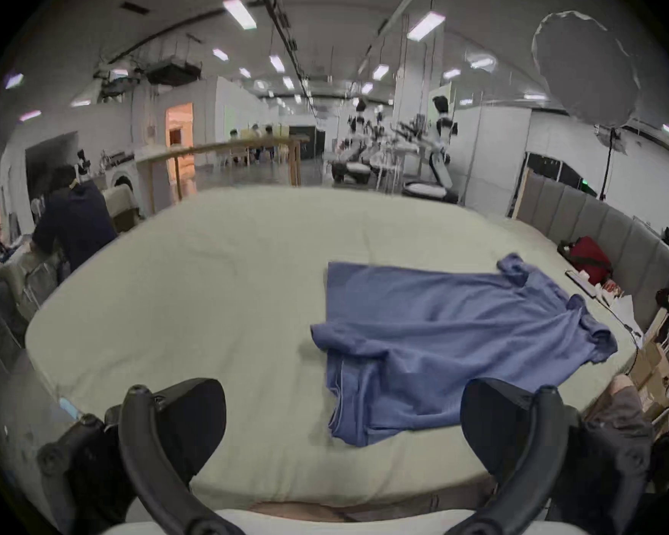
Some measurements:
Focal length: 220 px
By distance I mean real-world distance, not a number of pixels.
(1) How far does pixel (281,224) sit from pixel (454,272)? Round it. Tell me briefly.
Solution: Somewhere around 0.5 m.
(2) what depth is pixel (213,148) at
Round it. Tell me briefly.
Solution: About 1.5 m from the camera.
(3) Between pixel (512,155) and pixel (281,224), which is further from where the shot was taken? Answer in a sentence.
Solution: Pixel (512,155) is further.
